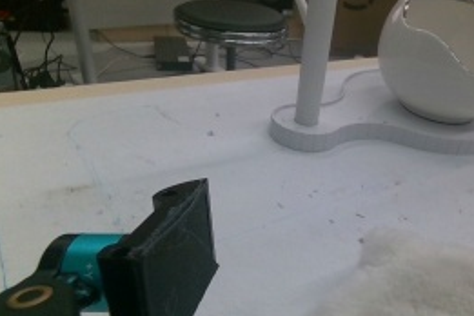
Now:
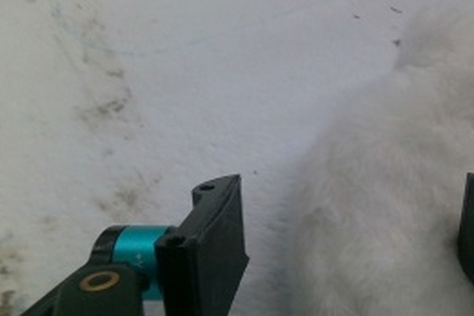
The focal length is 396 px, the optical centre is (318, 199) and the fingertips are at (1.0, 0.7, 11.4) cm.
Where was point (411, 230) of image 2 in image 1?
out of view
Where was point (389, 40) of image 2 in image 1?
[355, 239]
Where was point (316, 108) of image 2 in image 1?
[303, 292]
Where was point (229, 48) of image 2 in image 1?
[239, 246]
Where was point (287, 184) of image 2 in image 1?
out of view
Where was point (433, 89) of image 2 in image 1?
[383, 282]
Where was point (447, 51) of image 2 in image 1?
[392, 256]
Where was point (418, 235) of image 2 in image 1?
out of view
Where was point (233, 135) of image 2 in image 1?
[242, 314]
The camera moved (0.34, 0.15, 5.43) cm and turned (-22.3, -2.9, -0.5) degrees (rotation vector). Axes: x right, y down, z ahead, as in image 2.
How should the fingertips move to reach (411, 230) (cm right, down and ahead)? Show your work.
Same point in image 1: out of view, so can't triangulate
Depth ≈ 10.6 cm
Right of the camera = (x - centre x) * depth / focal length = (411 - 318) * 10.6 / 396 = 2.5 cm
Down from the camera = (y - centre y) * depth / focal length = (230 - 199) * 10.6 / 396 = 0.8 cm
Offset = (right, down, depth) - fingertips = (2.5, 0.8, 10.6) - (1.0, 0.7, 11.4) = (1.5, 0.1, -0.8) cm
Would closing now pinch that exact spot? yes
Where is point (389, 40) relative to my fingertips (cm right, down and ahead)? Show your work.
Same point in image 1: (355, 239)
Lens distortion: small
With the camera's turn undone = (355, 239) rotated by (22.3, 2.9, 0.5) degrees = (378, 82)
Disparity in y = 82 - 40 = 42 px
Pixels from centre = 82 - 199 = -117 px
Depth = (focal length * move down - pixels from centre * move ahead) / disparity = (396 * 0.15 - (-117) * 5.43) / 42 = (59.4 - (-635.31)) / 42 = 694.71 / 42 = 16.5 cm
Right of the camera = (x - centre x) * depth / focal length = (389 - 318) * 16.5 / 396 = 3.0 cm
Down from the camera = (y - centre y) * depth / focal length = (40 - 199) * 16.5 / 396 = -6.6 cm
Offset = (right, down, depth) - fingertips = (3.0, -6.6, 16.5) - (1.0, 0.7, 11.4) = (2.0, -7.3, 5.1) cm
Would closing now pinch that exact spot? no
